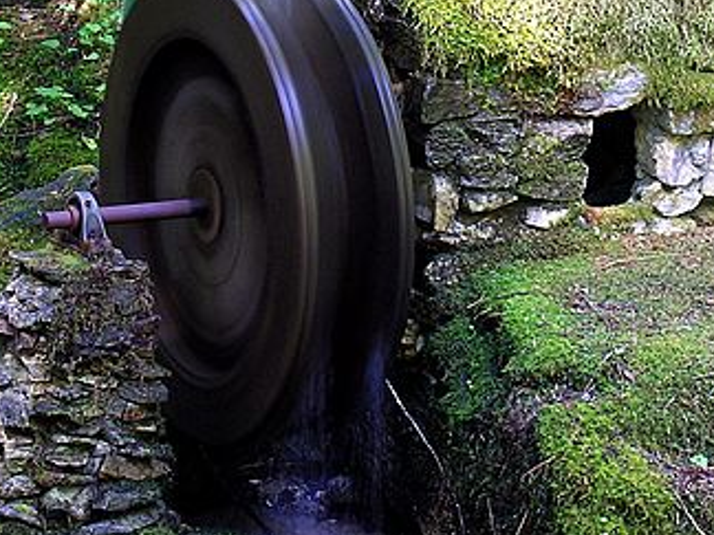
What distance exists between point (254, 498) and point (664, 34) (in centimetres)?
185

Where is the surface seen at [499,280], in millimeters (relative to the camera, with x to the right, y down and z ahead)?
(380, 34, 4199)

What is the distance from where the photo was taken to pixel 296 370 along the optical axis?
4.38 meters

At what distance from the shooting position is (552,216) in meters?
4.38

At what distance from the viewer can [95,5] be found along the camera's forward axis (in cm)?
734

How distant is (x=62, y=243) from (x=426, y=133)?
1197 mm

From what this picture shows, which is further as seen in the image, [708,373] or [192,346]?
[192,346]

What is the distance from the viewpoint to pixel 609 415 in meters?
3.66

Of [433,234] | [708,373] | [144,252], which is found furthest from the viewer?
[144,252]

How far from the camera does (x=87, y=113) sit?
6.85 metres

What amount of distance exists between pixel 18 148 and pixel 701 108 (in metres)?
3.38

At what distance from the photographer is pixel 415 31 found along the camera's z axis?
4305mm

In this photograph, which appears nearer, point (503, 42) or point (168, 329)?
point (503, 42)

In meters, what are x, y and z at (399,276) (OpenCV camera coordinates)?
(0.12, 0.02, 4.31)

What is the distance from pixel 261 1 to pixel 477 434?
1390mm

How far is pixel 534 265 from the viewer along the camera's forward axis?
13.9 ft

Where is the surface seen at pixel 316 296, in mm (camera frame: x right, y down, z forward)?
(-109, 76, 4277)

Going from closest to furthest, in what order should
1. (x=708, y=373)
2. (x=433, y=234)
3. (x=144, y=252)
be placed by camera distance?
(x=708, y=373)
(x=433, y=234)
(x=144, y=252)

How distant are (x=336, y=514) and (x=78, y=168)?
2301 millimetres

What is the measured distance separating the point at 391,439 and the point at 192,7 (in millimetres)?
1398

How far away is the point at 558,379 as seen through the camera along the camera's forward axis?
149 inches

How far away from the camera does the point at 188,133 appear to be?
4943 millimetres

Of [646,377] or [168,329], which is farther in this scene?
[168,329]
